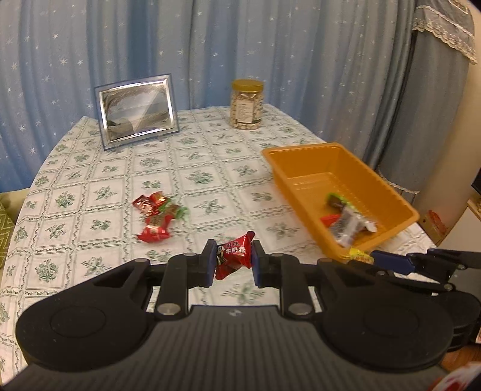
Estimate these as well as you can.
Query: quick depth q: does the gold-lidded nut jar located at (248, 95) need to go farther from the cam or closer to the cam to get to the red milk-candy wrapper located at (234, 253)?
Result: Closer
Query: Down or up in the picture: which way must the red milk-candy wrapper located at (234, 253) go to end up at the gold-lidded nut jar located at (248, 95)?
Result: Up
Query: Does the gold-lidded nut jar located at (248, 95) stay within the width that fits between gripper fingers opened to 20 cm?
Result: Yes
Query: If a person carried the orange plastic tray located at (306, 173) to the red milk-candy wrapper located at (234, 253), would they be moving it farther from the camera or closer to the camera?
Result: Closer
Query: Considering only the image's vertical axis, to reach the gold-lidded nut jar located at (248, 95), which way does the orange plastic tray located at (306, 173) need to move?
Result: Up
